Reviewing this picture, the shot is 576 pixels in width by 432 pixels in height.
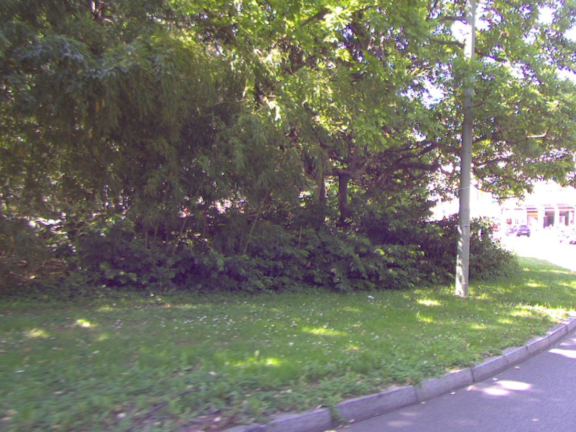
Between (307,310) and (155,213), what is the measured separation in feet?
10.2

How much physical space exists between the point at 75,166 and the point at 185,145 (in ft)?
6.33

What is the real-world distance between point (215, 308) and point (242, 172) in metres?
2.66

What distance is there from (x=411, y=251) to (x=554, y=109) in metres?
3.74

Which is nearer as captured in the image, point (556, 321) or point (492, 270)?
point (556, 321)

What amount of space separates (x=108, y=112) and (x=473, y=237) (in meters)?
8.11

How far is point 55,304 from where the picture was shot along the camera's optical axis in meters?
6.93

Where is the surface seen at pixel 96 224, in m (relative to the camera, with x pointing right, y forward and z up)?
(-3.21, 8.81, -0.13)

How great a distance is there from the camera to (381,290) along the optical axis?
928 centimetres

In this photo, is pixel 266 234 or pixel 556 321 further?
pixel 266 234

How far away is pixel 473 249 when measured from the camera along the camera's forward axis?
11795mm

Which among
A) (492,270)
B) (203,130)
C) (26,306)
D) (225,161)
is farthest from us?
(492,270)

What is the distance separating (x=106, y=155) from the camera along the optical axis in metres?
8.34

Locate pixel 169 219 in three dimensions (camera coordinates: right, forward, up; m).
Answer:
(-2.06, 9.07, -0.06)

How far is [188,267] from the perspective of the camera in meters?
9.19

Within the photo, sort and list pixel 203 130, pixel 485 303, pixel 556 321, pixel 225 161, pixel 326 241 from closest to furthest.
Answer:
pixel 556 321
pixel 485 303
pixel 225 161
pixel 203 130
pixel 326 241

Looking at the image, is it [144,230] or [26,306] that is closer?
[26,306]

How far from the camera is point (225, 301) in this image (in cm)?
763

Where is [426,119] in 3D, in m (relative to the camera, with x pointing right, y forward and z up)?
(2.39, 8.80, 1.60)

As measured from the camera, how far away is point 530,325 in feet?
22.4

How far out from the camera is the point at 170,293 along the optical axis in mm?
7979

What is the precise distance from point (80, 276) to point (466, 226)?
7922mm

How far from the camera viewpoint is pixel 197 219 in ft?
32.9
